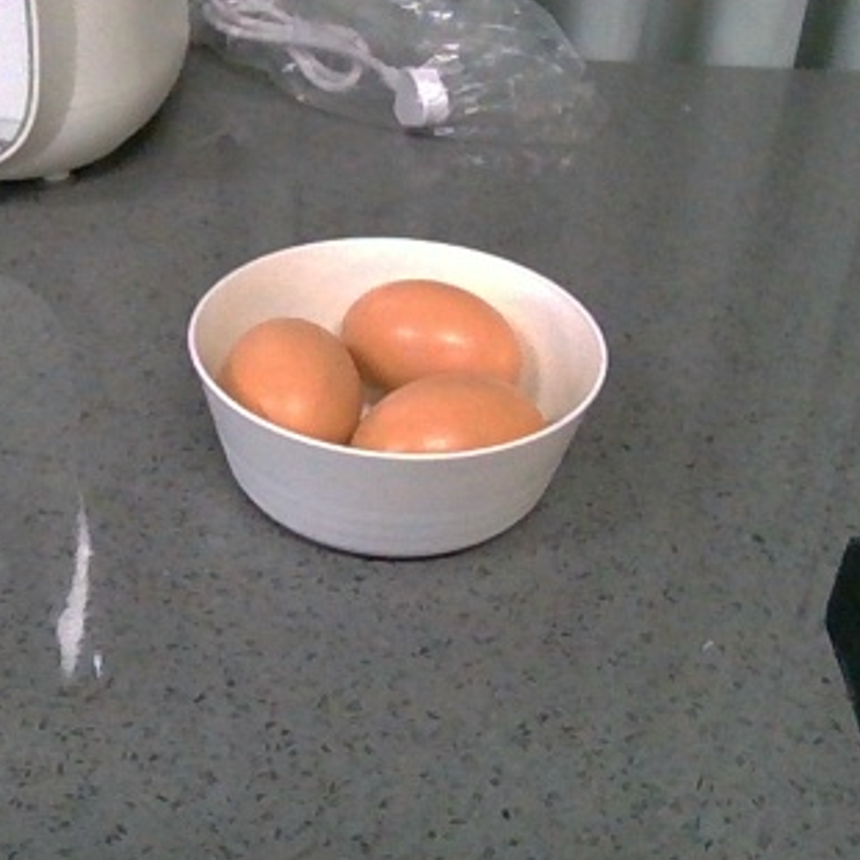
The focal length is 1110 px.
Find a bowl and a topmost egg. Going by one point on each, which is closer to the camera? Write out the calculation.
Bowl: at (371, 504), depth: about 28.3 cm
Topmost egg: at (410, 327), depth: about 33.5 cm
Compare the depths: 28.3 < 33.5
Closer: bowl
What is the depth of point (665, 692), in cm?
26.4
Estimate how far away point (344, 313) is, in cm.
36.1
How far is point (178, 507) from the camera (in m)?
0.322
